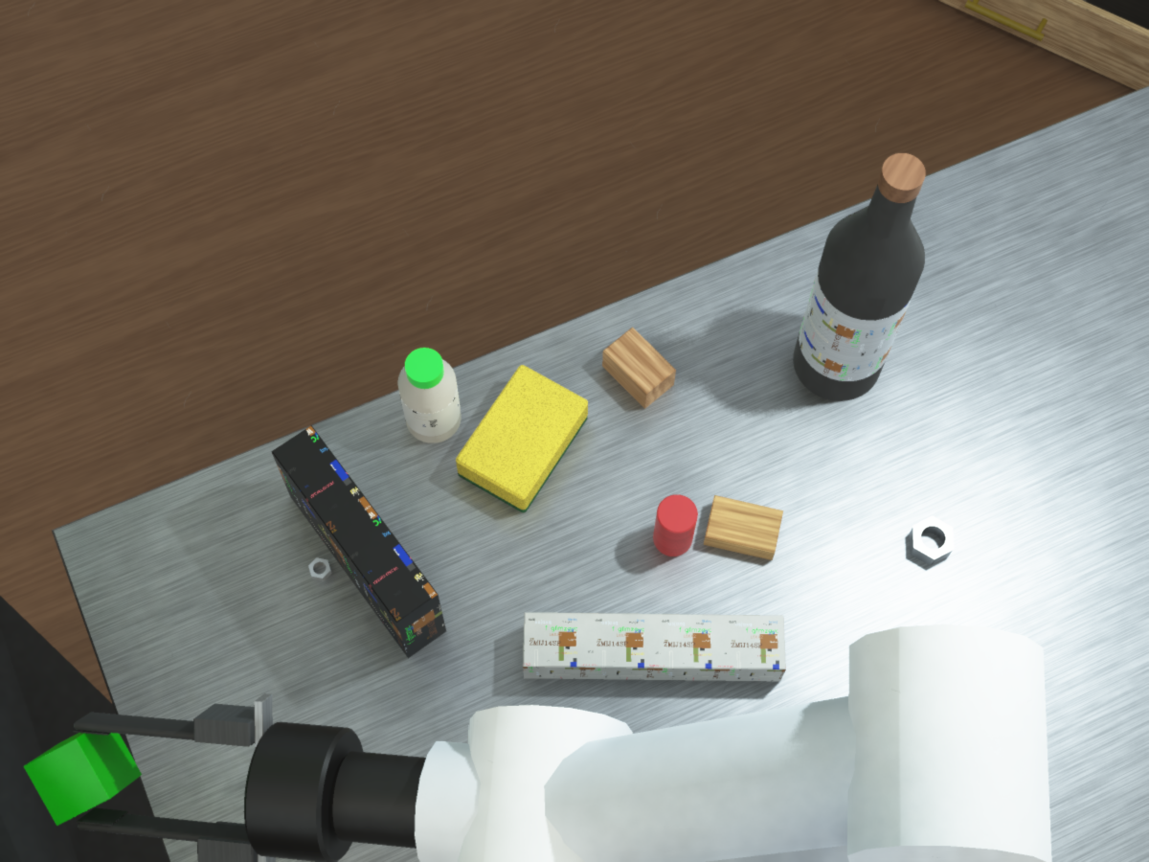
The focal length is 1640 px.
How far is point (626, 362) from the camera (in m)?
1.374
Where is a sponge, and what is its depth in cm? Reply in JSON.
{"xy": [522, 438], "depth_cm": 134.5}
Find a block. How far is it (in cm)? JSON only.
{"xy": [639, 368], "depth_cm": 137.2}
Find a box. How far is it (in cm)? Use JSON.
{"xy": [654, 646], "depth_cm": 127.3}
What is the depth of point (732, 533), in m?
1.328
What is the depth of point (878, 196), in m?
1.157
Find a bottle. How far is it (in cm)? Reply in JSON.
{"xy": [863, 287], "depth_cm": 122.2}
